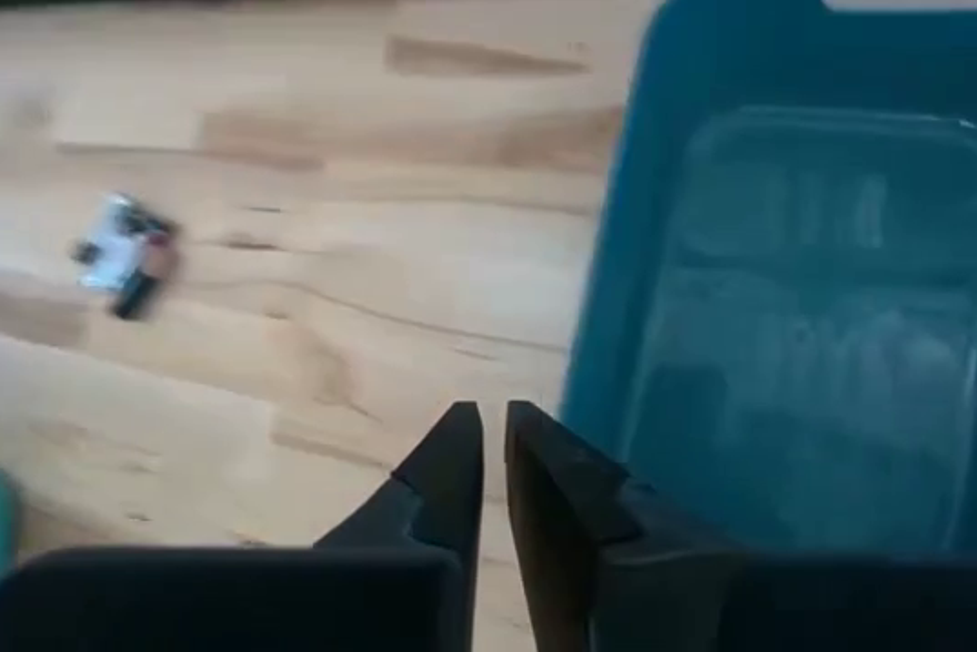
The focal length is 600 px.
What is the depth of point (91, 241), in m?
0.358
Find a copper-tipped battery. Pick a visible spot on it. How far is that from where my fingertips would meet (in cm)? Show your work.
Where the fingertips would meet: at (490, 432), depth: about 10.9 cm
Copper-tipped battery: at (157, 266), depth: about 34.3 cm
Forward = object depth - fingertip depth = 34.3 - 10.9 = 23.4 cm
Right of the fingertips: about -17.1 cm
Down from the fingertips: about -5.6 cm
Straight-line distance = sqrt(forward^2 + right^2 + down^2) = sqrt(23.4^2 + (-17.1)^2 + (-5.6)^2) = 29.5 cm
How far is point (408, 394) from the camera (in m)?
0.285
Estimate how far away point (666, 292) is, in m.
0.213
